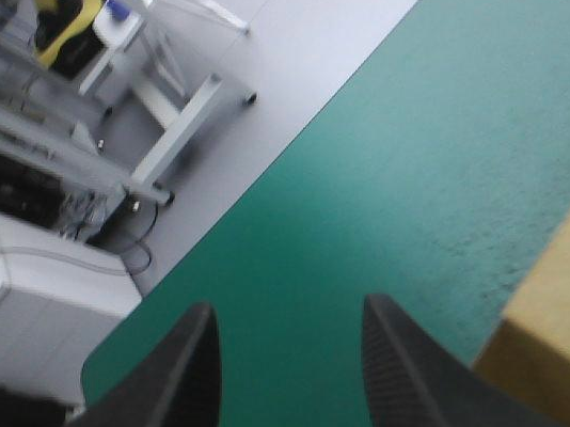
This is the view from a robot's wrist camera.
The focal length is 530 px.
the spot at pixel (273,142) z-depth	2.01 m
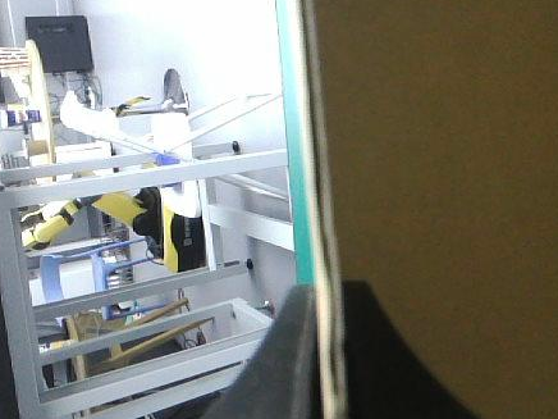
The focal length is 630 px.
the spot at pixel (137,182) z-depth	1.73 m
